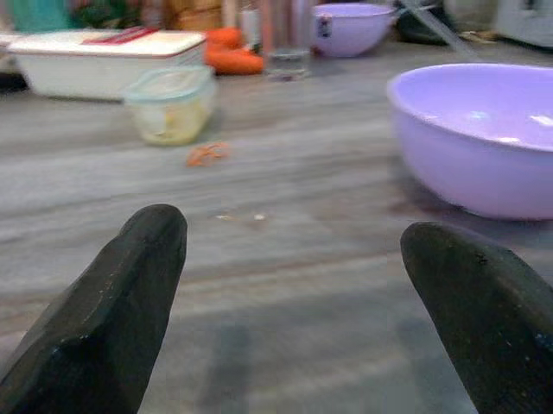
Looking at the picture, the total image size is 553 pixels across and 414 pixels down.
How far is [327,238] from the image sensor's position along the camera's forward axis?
19.1 cm

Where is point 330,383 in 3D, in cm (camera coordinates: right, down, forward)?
(1.8, 6.5, 12.6)

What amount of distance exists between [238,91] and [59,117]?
0.188 metres

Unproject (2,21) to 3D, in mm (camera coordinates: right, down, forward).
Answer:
(-388, -258, 489)

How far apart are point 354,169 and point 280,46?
24.6cm

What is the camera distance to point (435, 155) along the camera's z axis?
0.174 metres

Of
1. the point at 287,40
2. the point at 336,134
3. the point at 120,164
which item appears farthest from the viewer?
the point at 287,40

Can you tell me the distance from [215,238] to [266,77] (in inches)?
12.52

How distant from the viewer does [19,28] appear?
47.3 cm

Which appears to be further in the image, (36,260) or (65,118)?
(65,118)

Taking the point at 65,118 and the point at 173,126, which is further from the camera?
the point at 65,118

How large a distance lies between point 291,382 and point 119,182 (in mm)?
184

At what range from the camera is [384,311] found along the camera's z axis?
0.494 feet

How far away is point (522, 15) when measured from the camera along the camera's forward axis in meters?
0.533

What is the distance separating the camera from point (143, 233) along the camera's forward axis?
0.259 feet

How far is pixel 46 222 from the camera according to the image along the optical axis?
207 millimetres

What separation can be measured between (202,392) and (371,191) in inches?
6.12

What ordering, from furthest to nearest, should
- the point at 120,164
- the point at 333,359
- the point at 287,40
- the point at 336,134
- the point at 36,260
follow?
the point at 287,40, the point at 336,134, the point at 120,164, the point at 36,260, the point at 333,359

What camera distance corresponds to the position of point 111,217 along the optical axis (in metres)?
0.210

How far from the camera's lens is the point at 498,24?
60.0 centimetres

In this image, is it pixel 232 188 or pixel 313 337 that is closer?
pixel 313 337

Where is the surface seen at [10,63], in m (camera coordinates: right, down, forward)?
(-0.314, -0.166, 0.407)

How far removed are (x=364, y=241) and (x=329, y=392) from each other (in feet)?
0.278
